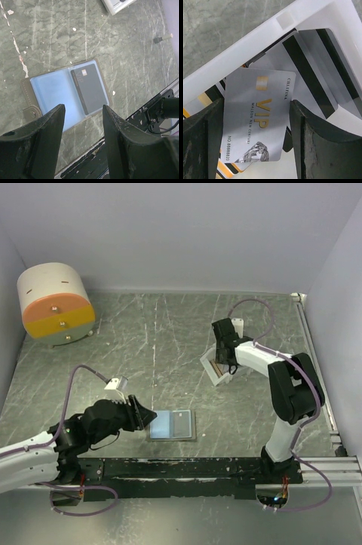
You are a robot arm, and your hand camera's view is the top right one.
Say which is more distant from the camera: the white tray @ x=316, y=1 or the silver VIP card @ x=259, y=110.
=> The silver VIP card is farther.
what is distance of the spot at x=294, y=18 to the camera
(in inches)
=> Approximately 3.4 in.
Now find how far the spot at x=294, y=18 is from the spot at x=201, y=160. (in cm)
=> Estimated: 8.4 cm.
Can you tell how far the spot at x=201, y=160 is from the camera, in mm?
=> Close to 89 mm.
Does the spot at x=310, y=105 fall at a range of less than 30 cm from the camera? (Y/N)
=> Y
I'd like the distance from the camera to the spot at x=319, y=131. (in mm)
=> Its depth is about 80 mm.
